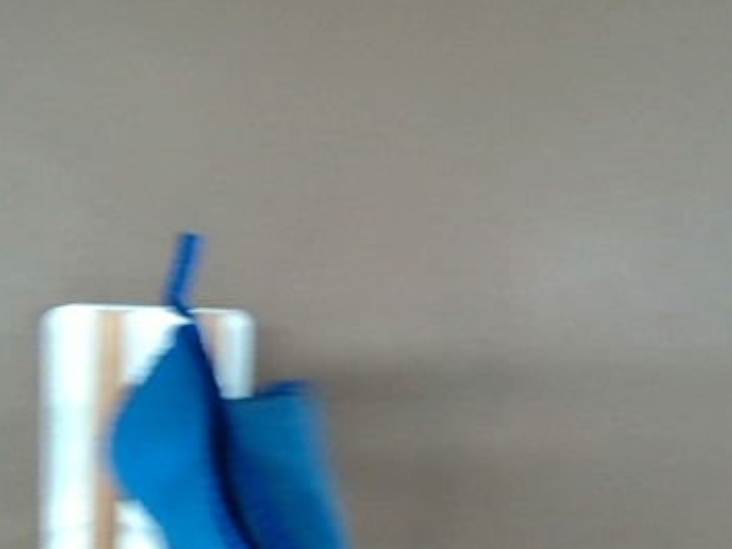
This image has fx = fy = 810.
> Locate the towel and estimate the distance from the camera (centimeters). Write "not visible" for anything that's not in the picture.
x=223, y=493, 17.6 centimetres
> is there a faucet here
no
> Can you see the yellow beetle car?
no
